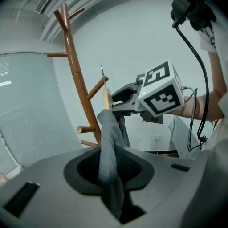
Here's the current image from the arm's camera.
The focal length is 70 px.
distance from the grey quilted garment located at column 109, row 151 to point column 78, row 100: 948 millimetres
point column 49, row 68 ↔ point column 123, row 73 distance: 1001 millimetres
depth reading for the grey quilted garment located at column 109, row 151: 90 millimetres
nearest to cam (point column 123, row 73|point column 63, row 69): point column 123, row 73
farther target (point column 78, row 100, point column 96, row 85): point column 78, row 100
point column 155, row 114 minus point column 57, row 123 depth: -569 millimetres
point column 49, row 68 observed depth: 567 millimetres
